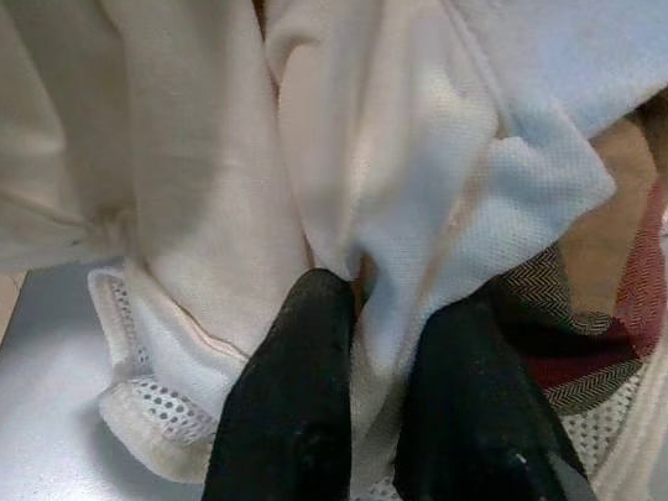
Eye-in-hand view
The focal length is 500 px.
**Which is more close to camera, the spot at pixel x=490, y=205 or the spot at pixel x=297, y=109?**
the spot at pixel x=490, y=205

